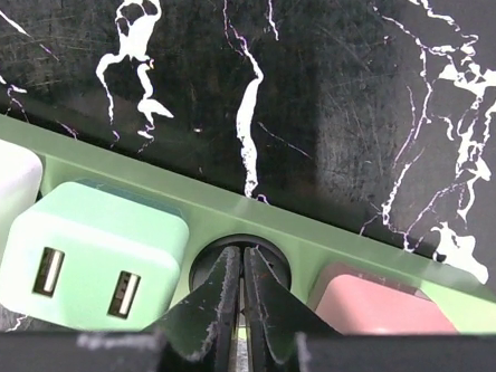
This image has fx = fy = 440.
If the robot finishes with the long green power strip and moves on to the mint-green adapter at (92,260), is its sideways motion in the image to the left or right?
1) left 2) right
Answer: 1
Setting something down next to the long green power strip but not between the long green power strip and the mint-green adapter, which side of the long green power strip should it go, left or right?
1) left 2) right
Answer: 2
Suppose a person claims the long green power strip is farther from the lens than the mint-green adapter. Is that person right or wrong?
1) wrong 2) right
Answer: 2
